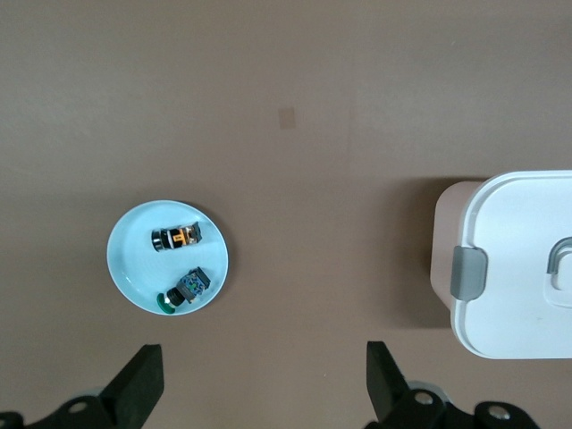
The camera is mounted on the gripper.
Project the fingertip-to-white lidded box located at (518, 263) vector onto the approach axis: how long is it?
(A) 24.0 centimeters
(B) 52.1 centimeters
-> (A)
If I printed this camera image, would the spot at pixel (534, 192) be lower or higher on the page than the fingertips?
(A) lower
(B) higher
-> (B)
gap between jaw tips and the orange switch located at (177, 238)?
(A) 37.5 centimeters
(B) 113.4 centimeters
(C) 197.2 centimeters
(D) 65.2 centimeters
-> (A)
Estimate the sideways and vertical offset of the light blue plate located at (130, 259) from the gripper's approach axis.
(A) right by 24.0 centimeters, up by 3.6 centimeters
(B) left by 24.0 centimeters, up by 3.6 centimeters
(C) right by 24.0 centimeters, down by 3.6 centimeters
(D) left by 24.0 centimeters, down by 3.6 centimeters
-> (D)
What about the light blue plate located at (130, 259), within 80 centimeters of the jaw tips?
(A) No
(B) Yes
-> (B)
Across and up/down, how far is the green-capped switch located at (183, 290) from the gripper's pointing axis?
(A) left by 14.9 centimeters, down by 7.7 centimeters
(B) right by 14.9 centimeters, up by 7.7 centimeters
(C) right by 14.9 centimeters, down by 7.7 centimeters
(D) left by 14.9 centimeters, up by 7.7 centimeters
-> (A)
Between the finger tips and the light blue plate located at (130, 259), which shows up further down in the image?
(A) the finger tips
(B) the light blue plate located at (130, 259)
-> (A)
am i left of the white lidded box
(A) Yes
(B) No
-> (A)
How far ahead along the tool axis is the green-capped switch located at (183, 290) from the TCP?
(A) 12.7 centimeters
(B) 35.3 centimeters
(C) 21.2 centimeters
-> (B)
